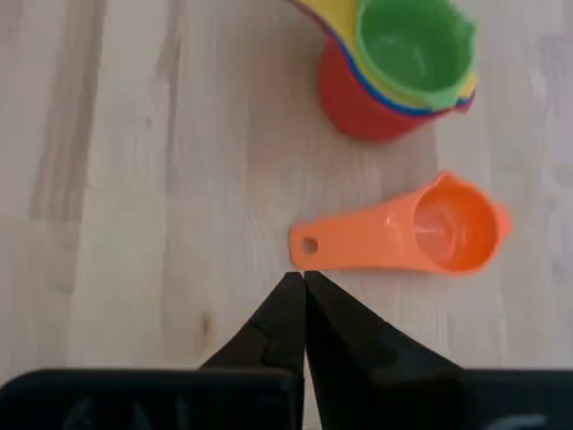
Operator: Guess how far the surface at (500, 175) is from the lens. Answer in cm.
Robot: approximately 30.6 centimetres
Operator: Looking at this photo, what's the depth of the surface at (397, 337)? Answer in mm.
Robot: approximately 68 millimetres
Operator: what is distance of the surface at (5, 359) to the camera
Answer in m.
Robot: approximately 0.192 metres
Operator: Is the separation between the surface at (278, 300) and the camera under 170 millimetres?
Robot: yes
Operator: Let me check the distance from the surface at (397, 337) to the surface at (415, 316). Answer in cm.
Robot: approximately 21.0 centimetres
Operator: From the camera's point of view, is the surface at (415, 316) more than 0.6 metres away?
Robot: no
